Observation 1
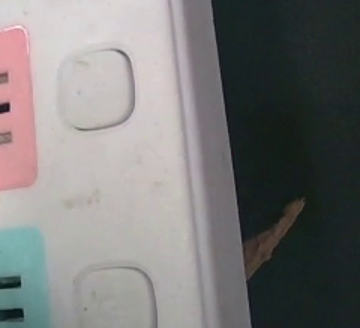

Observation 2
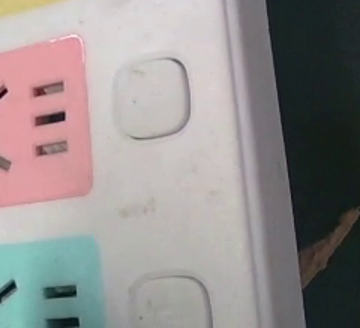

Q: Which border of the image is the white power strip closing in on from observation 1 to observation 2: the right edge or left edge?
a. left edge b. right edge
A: b.
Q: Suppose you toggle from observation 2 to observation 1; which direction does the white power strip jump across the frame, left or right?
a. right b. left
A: b.
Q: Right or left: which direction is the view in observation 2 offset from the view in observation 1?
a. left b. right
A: a.
